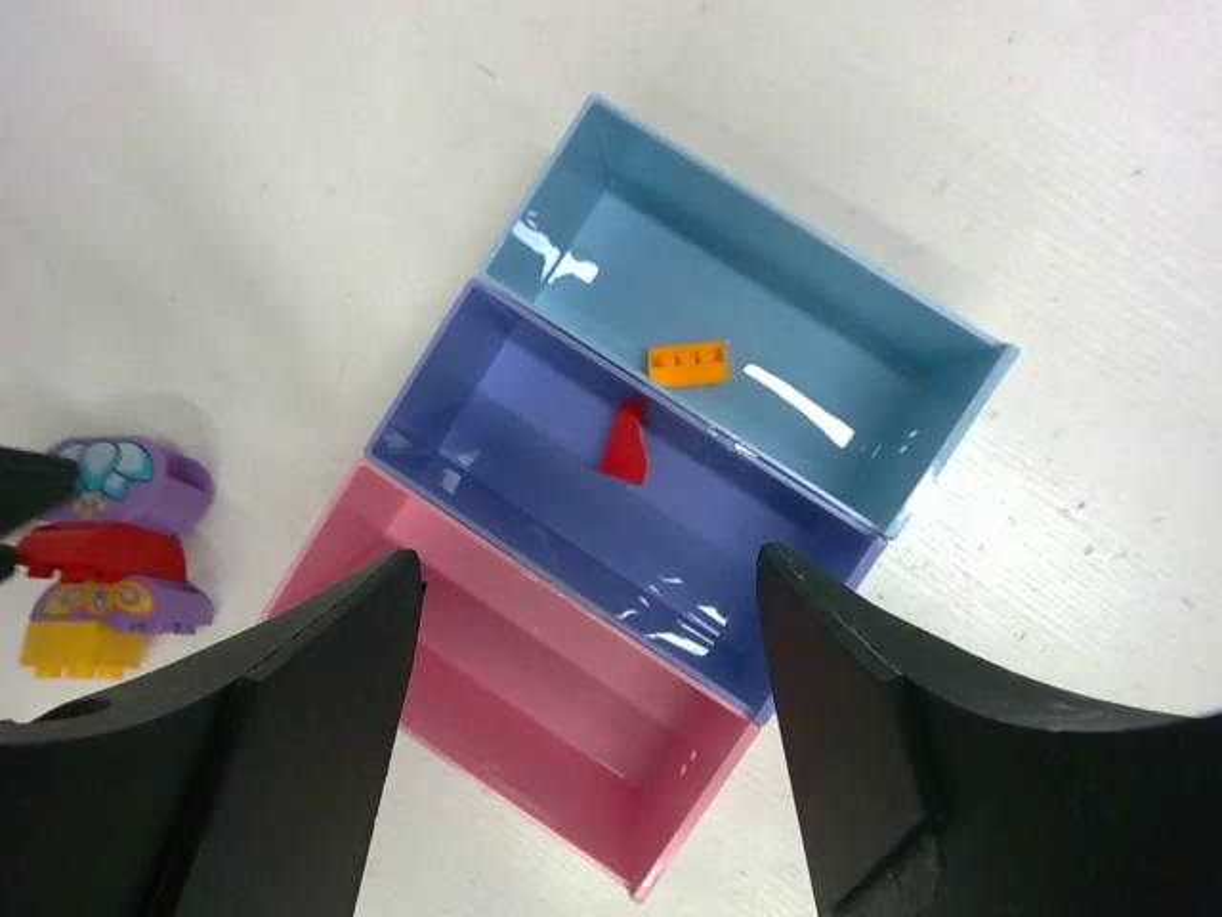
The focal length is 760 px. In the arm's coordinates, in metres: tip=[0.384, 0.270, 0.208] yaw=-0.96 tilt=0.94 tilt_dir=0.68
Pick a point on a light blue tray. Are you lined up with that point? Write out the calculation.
Light blue tray: at (631, 230)
Going straight down, the gripper lands at: (642, 533)
Gap right in the picture ≈ -0.003 m
Gap up in the picture ≈ 0.130 m
Picture right, in the arm's axes = (cos(yaw), sin(yaw)) = (cos(-0.96), sin(-0.96)) = (0.574, -0.819)
Picture up, in the arm's axes = (-sin(yaw), cos(yaw)) = (0.819, 0.574)
Move = gap right × picture right + gap up × picture up = -0.003 × (0.574, -0.819) + 0.130 × (0.819, 0.574) = (0.105, 0.077) m
Goal = tip + move = (0.384, 0.270) + (0.105, 0.077) = (0.489, 0.347) m
Distance to move = √(0.105² + 0.077²) = 0.130 m
Lined up (within 0.02 m)? 0.130 ≥ 0.02, so no
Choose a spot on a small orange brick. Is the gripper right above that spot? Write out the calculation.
Small orange brick: at (688, 360)
Going straight down, the gripper lands at: (642, 533)
Gap right in the picture ≈ 0.020 m
Gap up in the picture ≈ 0.071 m
Picture right, in the arm's axes = (cos(yaw), sin(yaw)) = (cos(-0.96), sin(-0.96)) = (0.574, -0.819)
Picture up, in the arm's axes = (-sin(yaw), cos(yaw)) = (0.819, 0.574)
Move = gap right × picture right + gap up × picture up = 0.020 × (0.574, -0.819) + 0.071 × (0.819, 0.574) = (0.070, 0.024) m
Goal = tip + move = (0.384, 0.270) + (0.070, 0.024) = (0.454, 0.294) m
Distance to move = √(0.070² + 0.024²) = 0.074 m
Lined up (within 0.02 m)? 0.074 ≥ 0.02, so no
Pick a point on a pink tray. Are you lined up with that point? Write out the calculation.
Pink tray: at (497, 669)
Going straight down, the gripper lands at: (642, 533)
Gap right in the picture ≈ -0.065 m
Gap up in the picture ≈ -0.058 m
Picture right, in the arm's axes = (cos(yaw), sin(yaw)) = (cos(-0.96), sin(-0.96)) = (0.574, -0.819)
Picture up, in the arm's axes = (-sin(yaw), cos(yaw)) = (0.819, 0.574)
Move = gap right × picture right + gap up × picture up = -0.065 × (0.574, -0.819) + (-0.058) × (0.819, 0.574) = (-0.085, 0.020) m
Goal = tip + move = (0.384, 0.270) + (-0.085, 0.020) = (0.299, 0.290) m
Distance to move = √((-0.085)² + 0.020²) = 0.087 m
Lined up (within 0.02 m)? 0.087 ≥ 0.02, so no
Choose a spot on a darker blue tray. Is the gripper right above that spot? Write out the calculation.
Darker blue tray: at (516, 383)
Going straight down, the gripper lands at: (642, 533)
Gap right in the picture ≈ -0.054 m
Gap up in the picture ≈ 0.066 m
Picture right, in the arm's axes = (cos(yaw), sin(yaw)) = (cos(-0.96), sin(-0.96)) = (0.574, -0.819)
Picture up, in the arm's axes = (-sin(yaw), cos(yaw)) = (0.819, 0.574)
Move = gap right × picture right + gap up × picture up = -0.054 × (0.574, -0.819) + 0.066 × (0.819, 0.574) = (0.023, 0.082) m
Goal = tip + move = (0.384, 0.270) + (0.023, 0.082) = (0.407, 0.352) m
Distance to move = √(0.023² + 0.082²) = 0.085 m
Lined up (within 0.02 m)? 0.085 ≥ 0.02, so no
